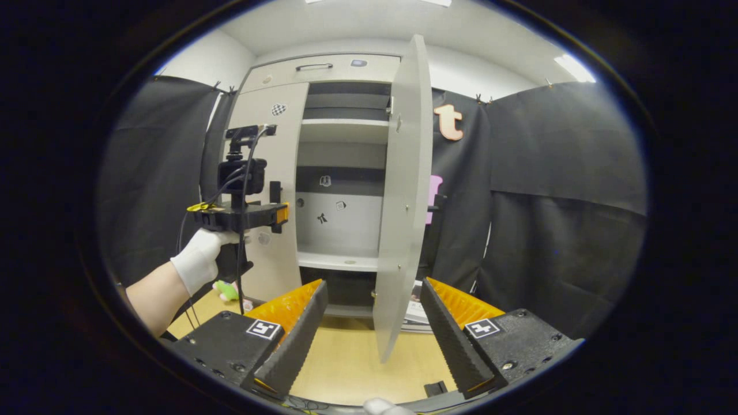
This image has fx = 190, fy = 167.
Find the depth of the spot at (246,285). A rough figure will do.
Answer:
Around 0.46 m
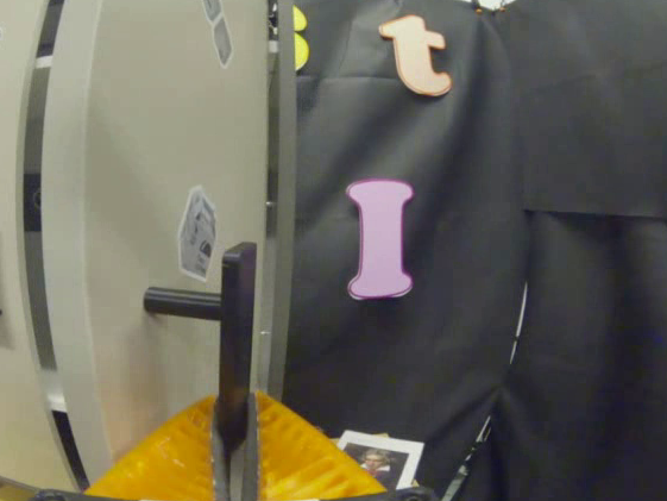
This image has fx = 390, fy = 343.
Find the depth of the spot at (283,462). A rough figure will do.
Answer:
Around 0.09 m
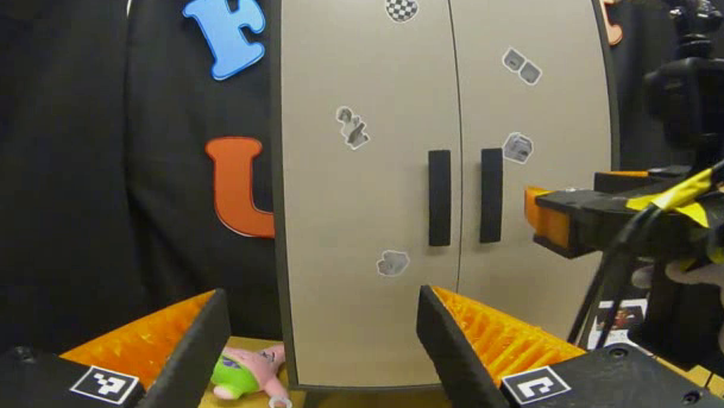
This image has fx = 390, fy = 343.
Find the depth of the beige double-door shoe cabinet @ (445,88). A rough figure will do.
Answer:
Around 0.49 m
